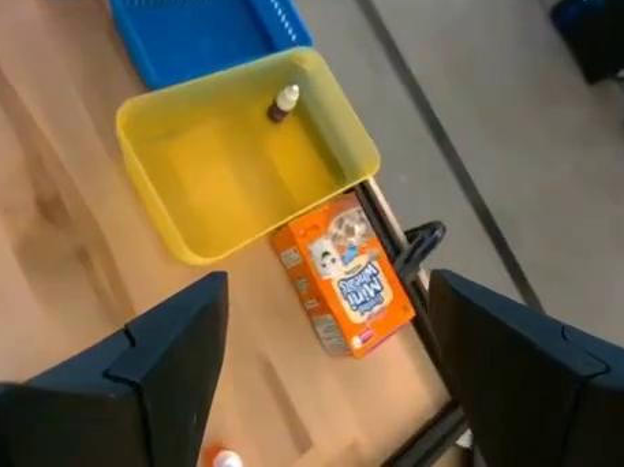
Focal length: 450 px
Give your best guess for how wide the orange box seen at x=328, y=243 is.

I'd estimate 7.9 centimeters.

